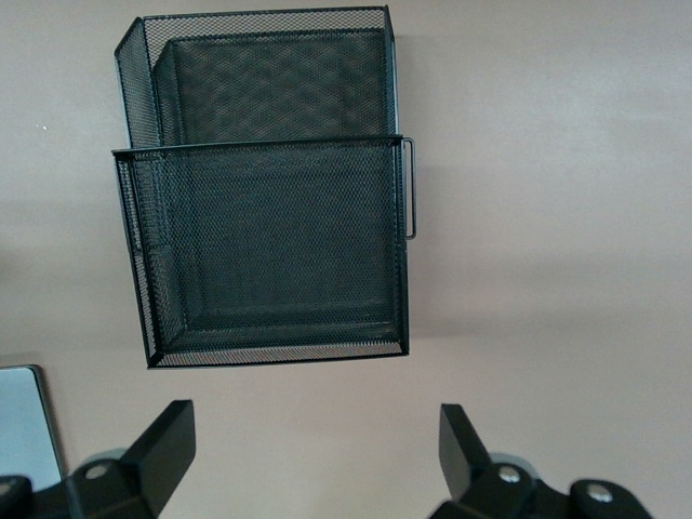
The approach-axis offset between the TCP and the basket located at (294, 269) is 14.2 inches.
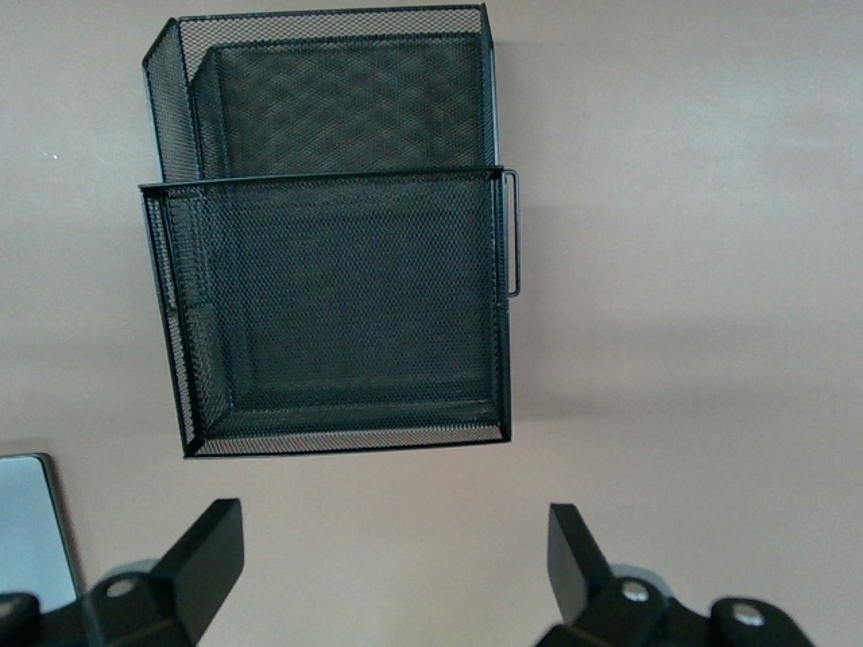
The approach-axis offset between the TCP and the basket located at (370, 185) is 8.7 inches.
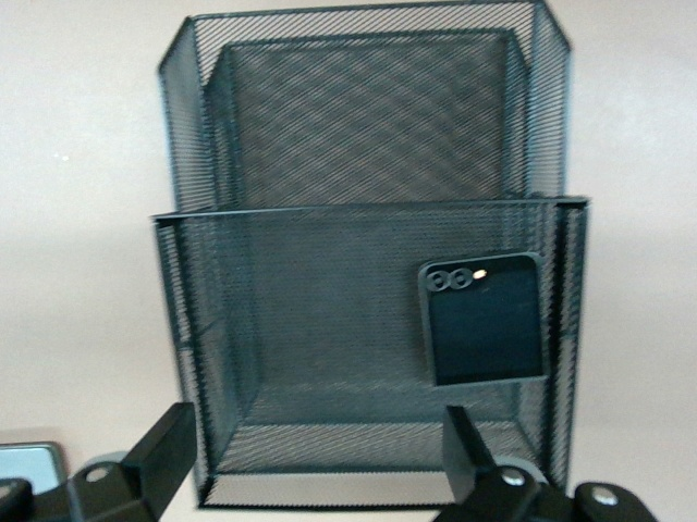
The approach-axis offset between the TCP and the phone located at (480, 301) is 3.7 inches.
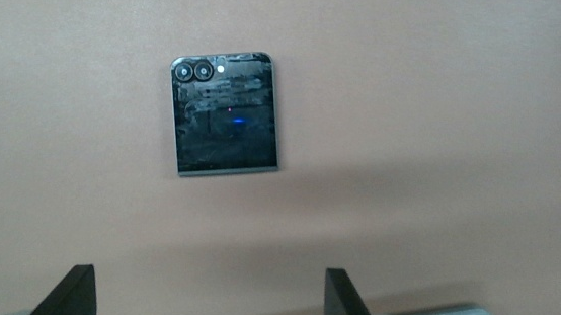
The approach-axis offset between the TCP and the phone located at (222, 92) is 4.6 inches.
